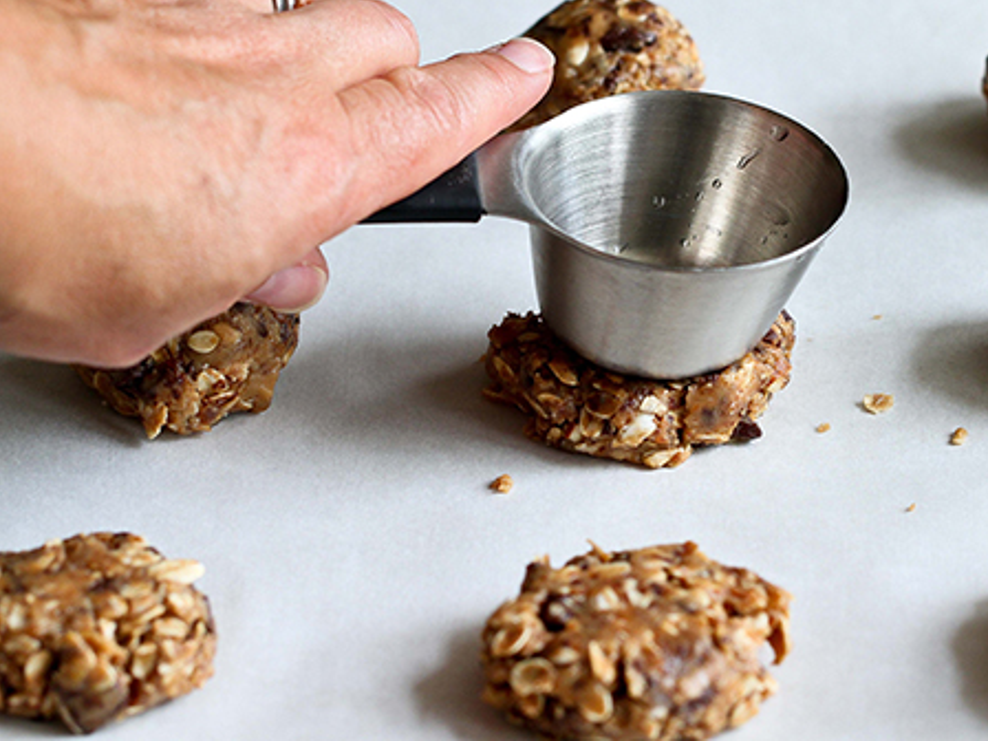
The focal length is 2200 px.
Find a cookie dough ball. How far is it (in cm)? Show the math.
Pixel: (631, 400)
Endpoints: (486, 389), (766, 404)
Size in the image = √((766 - 486)² + (404 - 389)²) = 280 px
Real size ≈ 5.3 cm
Distance = focal length × real size / size in the image = 2200 × 5.3 / 280 = 41.6 cm
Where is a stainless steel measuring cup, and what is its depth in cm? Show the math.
Pixel: (653, 223)
Endpoints: (376, 215), (825, 232)
Size in the image = √((825 - 376)² + (232 - 215)²) = 449 px
Real size ≈ 8.5 cm
Distance = focal length × real size / size in the image = 2200 × 8.5 / 449 = 41.6 cm
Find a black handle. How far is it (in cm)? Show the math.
Pixel: (439, 199)
Endpoints: (364, 221), (477, 186)
Size in the image = √((477 - 364)² + (221 - 186)²) = 118 px
Real size ≈ 2.1 cm
Distance = focal length × real size / size in the image = 2200 × 2.1 / 118 = 39.2 cm
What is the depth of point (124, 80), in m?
0.349
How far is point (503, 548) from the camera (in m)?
0.397
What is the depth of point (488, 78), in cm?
38.4
